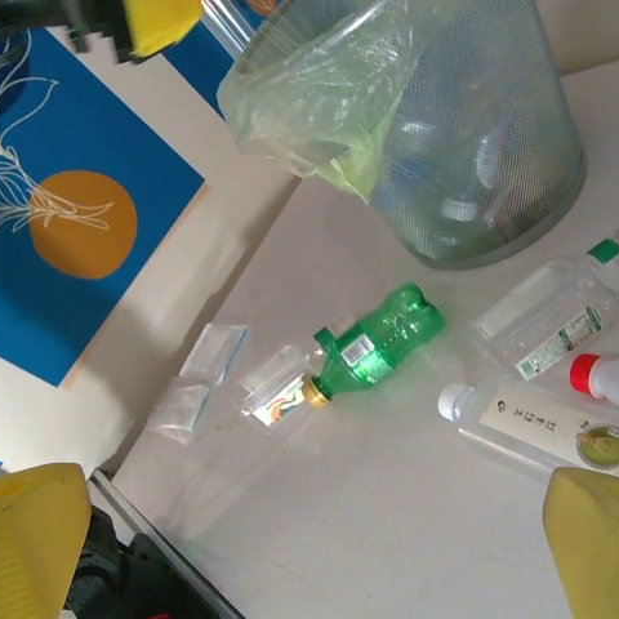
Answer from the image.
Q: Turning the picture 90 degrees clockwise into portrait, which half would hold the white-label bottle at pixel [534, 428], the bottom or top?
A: bottom
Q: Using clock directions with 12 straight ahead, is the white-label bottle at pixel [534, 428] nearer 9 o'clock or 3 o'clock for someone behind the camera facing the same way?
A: 3 o'clock
